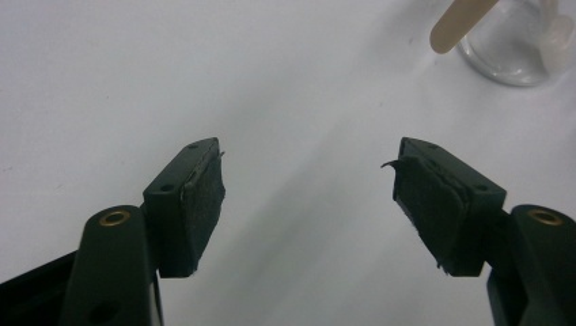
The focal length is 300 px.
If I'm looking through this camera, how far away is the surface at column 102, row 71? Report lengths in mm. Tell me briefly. Around 185 millimeters.
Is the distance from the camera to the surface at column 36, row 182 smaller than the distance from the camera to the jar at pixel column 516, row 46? yes
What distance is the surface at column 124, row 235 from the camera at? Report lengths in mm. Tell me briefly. 65 millimeters, roughly.
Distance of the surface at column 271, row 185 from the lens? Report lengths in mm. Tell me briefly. About 171 millimeters.
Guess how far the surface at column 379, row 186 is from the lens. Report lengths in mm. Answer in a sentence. It's roughly 175 millimeters from the lens.
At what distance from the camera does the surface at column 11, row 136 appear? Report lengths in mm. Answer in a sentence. It's 171 millimeters away.
